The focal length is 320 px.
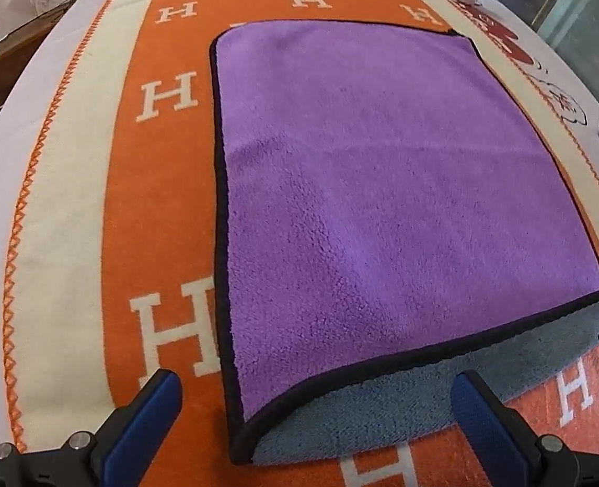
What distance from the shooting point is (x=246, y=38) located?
0.757ft

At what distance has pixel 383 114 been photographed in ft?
0.68

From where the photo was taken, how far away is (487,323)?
150 mm

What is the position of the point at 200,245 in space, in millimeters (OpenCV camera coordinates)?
(-51, 0, 160)

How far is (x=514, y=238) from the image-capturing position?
177mm

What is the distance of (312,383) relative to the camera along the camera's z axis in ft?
0.36

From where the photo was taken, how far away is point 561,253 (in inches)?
6.99

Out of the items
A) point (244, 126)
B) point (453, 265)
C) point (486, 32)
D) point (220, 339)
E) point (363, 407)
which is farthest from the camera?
point (486, 32)

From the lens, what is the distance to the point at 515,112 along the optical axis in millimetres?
242

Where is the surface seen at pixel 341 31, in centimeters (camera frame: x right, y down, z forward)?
(3.7, -20.5, 25.8)

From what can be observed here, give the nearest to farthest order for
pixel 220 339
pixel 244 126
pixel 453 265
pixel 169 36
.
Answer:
pixel 220 339 < pixel 453 265 < pixel 244 126 < pixel 169 36

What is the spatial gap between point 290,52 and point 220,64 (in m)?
0.06

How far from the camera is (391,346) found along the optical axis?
0.14 meters

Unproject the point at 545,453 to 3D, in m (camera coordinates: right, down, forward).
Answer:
(0.061, 0.050, 0.049)

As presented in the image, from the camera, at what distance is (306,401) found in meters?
0.11

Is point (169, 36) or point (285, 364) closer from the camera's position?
point (285, 364)

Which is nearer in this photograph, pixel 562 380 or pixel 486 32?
pixel 562 380

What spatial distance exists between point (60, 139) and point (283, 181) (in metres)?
0.18

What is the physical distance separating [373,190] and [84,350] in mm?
179

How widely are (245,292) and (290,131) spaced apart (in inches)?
3.97

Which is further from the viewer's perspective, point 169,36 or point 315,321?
point 169,36

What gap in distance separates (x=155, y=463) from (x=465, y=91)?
0.35 m

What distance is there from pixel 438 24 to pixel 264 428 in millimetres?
457
